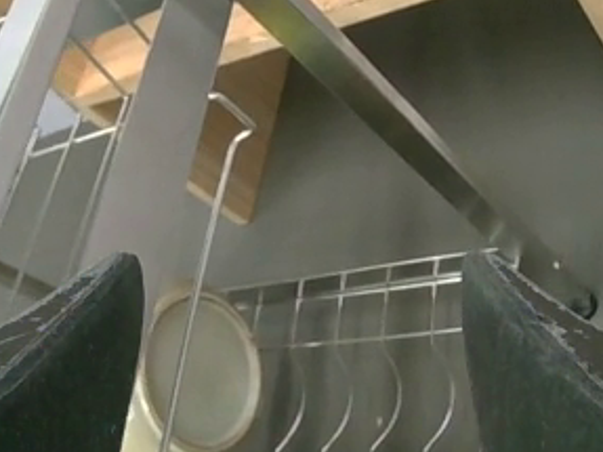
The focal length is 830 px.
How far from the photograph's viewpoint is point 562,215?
0.570m

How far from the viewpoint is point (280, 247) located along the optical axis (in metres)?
0.725

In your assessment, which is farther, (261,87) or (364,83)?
(261,87)

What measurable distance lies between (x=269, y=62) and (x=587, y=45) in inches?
12.58

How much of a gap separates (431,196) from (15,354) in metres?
0.569

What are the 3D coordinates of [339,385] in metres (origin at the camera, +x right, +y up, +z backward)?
(0.028, -0.116, -0.616)

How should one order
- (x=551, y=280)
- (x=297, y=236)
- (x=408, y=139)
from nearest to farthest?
(x=408, y=139) < (x=551, y=280) < (x=297, y=236)

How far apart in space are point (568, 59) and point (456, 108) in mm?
97

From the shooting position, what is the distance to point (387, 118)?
0.362 m

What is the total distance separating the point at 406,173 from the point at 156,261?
17.57 inches

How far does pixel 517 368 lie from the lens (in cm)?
10.9

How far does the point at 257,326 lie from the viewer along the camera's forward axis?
0.681m

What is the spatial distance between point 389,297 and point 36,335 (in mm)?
535

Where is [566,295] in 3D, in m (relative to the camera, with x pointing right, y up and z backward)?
(0.164, -0.043, -0.512)

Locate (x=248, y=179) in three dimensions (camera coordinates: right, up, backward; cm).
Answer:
(-4.8, 4.4, -76.9)

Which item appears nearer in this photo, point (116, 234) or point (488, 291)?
point (488, 291)

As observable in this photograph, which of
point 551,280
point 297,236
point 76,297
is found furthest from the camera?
point 297,236

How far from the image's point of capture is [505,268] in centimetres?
13.1

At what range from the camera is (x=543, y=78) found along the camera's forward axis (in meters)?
0.633

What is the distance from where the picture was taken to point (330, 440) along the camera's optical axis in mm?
582

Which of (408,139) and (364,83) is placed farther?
(408,139)

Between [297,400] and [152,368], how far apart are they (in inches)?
5.78

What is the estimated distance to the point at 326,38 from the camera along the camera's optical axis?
1.035 ft
